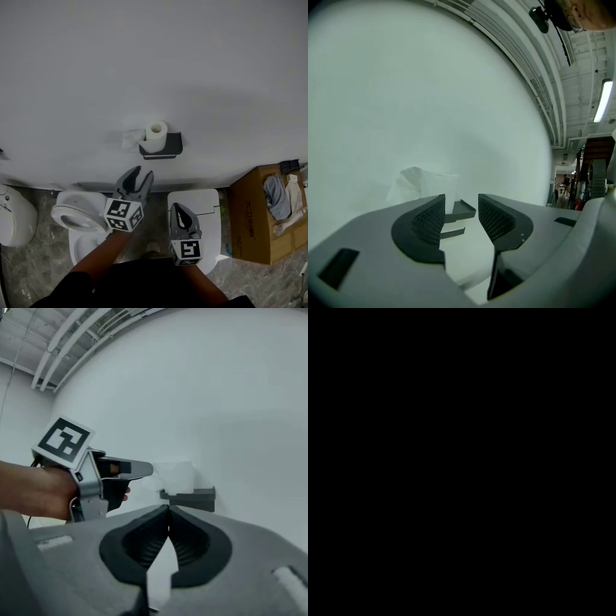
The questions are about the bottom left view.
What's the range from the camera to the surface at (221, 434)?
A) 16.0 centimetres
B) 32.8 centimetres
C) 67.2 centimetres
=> B
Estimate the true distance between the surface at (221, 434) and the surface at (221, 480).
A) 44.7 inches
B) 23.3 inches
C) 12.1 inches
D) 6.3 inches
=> D
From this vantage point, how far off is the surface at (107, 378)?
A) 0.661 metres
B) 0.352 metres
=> A
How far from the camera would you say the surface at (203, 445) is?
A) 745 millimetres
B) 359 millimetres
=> B
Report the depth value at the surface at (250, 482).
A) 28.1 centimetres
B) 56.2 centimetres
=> A
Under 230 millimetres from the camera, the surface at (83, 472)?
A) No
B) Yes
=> B
